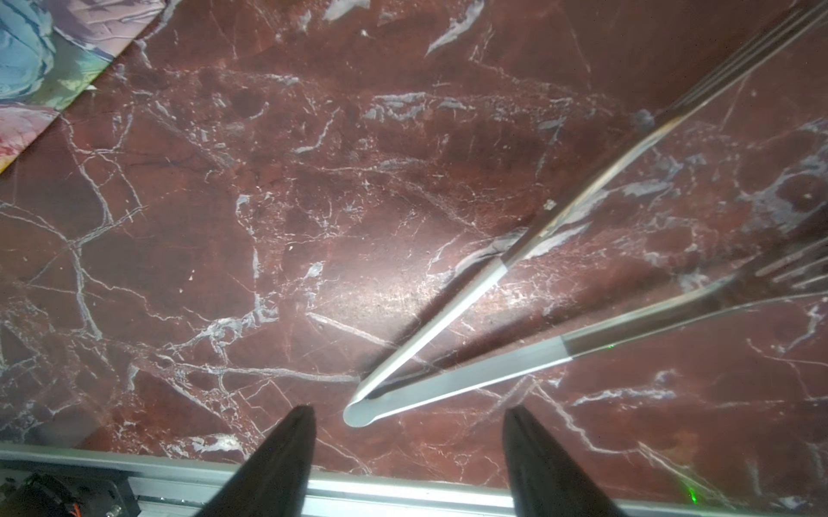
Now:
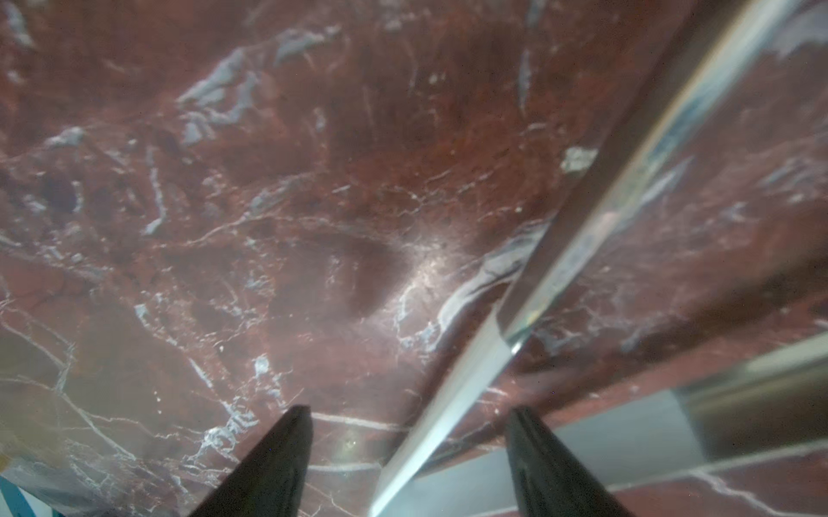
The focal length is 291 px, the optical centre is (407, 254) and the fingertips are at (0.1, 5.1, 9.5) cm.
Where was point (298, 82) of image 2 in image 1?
[444, 119]
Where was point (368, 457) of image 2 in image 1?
[354, 370]
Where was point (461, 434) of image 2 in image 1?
[433, 358]
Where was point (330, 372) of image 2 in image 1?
[365, 288]
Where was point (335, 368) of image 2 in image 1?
[371, 286]
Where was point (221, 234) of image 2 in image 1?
[349, 171]
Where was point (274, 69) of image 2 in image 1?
[435, 108]
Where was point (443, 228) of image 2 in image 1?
[481, 216]
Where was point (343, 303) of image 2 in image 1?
[403, 240]
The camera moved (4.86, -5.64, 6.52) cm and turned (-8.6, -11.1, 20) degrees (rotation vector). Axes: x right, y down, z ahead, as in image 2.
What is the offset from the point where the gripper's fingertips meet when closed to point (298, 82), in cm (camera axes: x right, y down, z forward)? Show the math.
Same point in image 1: (444, 119)
Lens distortion: small
Without the rotation = (444, 119) rotated by (8.6, 11.1, -20) degrees = (445, 41)
Shift in x = 445 - 298 = 147 px
Pixels from centre = 445 - 407 = 38 px
Depth = (focal length × move right - pixels from centre × move ahead) / shift = (291 × 4.86 - 38 × 6.52) / 147 = (1414.26 - 247.76) / 147 = 1166.5 / 147 = 7.9 cm
Right of the camera ≈ -3.0 cm
Down from the camera ≈ -4.4 cm
From the fingertips = (right, down, depth) - fingertips = (-3.0, -4.4, 7.9) - (0.1, 5.1, 9.5) = (-3.1, -9.5, -1.6) cm
Between the fingers? no
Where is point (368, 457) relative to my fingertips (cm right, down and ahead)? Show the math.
Same point in image 1: (354, 370)
Lens distortion: small
Without the rotation = (354, 370) rotated by (8.6, 11.1, -20) degrees = (444, 323)
Shift in y = 323 - 457 = -134 px
Pixels from centre = 323 - 254 = 69 px
Depth = (focal length × move down - pixels from centre × move ahead) / shift = (291 × (-5.64) - 69 × 6.52) / (-134) = (-1641.24 - 449.88) / (-134) = -2091.12 / (-134) = 15.6 cm
Right of the camera ≈ -2.0 cm
Down from the camera ≈ 10.2 cm
From the fingertips = (right, down, depth) - fingertips = (-2.0, 10.2, 15.6) - (0.1, 5.1, 9.5) = (-2.1, 5.1, 6.1) cm
Between the fingers? no
